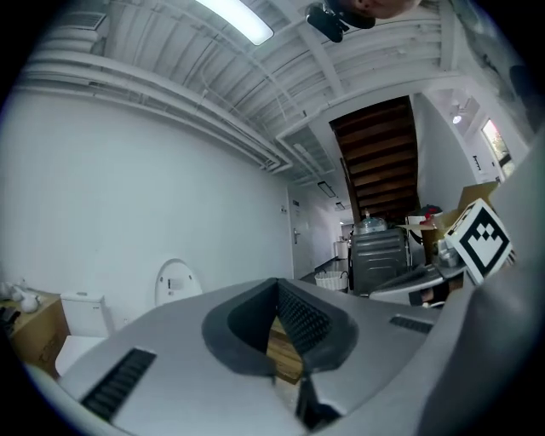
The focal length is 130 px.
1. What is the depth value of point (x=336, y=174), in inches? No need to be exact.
Point (x=336, y=174) sits about 115 inches away.
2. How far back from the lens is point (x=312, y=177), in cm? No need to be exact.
Approximately 298 centimeters.
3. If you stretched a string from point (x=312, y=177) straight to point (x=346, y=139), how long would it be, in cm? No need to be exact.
It comes to 136 centimeters.
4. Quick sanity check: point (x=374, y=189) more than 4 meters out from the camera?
no
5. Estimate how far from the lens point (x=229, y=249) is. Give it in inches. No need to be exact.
58 inches or so.
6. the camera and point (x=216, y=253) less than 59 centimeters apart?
no
